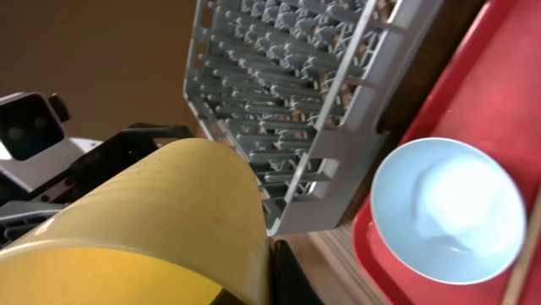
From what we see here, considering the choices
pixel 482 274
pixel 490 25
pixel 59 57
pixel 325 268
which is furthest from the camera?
pixel 59 57

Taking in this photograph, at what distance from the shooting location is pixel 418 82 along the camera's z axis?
28.1 centimetres

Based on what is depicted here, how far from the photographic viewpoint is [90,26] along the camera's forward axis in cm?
63.2

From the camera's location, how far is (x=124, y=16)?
2.138ft

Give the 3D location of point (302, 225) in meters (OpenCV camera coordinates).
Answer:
(0.044, 0.095, 0.354)

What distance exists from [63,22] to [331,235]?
28.14 inches

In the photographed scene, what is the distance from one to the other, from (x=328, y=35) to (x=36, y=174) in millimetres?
354

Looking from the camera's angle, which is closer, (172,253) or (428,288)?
(172,253)

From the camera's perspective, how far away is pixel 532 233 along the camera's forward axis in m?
0.205

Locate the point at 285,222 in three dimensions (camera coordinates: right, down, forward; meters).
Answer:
(0.021, 0.085, 0.332)

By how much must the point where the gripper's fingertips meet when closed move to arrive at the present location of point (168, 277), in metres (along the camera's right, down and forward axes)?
(-0.043, 0.020, 0.025)

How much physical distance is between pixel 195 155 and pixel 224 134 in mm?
420

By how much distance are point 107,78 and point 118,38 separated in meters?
0.106

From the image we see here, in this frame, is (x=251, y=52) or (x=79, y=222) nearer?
(x=79, y=222)

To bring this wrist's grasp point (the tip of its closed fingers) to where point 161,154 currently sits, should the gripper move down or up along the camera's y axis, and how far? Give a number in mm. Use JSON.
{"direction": "up", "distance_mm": 34}

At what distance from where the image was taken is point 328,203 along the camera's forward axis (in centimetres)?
34.6

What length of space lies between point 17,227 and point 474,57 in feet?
1.202

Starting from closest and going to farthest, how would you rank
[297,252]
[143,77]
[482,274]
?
[482,274] < [297,252] < [143,77]

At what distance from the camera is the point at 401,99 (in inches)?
11.67

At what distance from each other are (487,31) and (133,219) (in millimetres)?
297

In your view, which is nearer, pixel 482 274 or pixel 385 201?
pixel 482 274

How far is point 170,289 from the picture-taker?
11.9 centimetres

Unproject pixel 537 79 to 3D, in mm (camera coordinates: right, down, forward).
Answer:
(206, -55, 208)

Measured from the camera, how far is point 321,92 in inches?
15.37

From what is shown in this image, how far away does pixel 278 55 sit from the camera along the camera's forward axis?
0.465 meters

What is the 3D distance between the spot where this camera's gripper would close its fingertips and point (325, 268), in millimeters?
352

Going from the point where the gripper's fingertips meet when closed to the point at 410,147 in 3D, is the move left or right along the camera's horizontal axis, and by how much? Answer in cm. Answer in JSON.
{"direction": "right", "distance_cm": 12.9}
